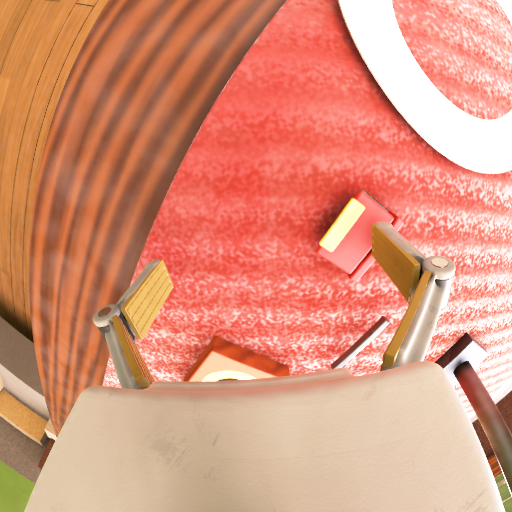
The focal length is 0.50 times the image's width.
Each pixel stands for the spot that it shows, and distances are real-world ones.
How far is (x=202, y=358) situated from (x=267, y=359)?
0.219 ft

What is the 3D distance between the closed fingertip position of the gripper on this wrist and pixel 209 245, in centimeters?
5.3

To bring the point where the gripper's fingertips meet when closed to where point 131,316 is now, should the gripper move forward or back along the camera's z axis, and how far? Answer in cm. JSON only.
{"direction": "back", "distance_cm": 4.3}

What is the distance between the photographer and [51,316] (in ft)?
0.853

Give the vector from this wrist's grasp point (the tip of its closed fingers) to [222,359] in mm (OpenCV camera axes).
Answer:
(-38, 97, 56)

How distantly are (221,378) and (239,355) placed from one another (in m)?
0.035

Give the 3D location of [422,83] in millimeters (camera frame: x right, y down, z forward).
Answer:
(121, -125, 130)

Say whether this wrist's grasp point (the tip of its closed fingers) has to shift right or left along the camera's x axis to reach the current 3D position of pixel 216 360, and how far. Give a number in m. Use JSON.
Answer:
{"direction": "left", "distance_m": 0.044}

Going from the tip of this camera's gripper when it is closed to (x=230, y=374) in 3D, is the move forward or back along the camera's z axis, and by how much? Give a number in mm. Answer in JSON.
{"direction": "forward", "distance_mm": 66}

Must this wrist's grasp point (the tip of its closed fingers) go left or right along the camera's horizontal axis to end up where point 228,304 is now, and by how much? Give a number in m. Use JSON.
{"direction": "left", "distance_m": 0.031}

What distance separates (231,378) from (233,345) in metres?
0.036

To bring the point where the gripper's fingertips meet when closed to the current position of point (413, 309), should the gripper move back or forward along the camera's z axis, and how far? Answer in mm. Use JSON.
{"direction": "back", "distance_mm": 91}

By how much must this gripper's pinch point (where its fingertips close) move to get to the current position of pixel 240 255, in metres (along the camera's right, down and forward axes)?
(-0.019, -0.001, 0.031)

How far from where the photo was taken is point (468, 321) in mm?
237

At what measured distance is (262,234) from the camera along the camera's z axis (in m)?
0.195

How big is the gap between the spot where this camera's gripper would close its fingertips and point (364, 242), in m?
0.072

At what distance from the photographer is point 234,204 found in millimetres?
185

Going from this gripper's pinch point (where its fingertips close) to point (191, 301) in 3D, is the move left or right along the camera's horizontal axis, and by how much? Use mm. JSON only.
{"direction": "left", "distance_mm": 65}

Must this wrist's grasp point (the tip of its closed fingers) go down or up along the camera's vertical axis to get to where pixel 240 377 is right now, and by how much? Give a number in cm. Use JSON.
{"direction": "down", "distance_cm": 12.2}

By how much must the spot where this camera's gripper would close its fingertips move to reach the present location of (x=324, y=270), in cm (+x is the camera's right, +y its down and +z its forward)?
(5.0, 1.2, 3.6)
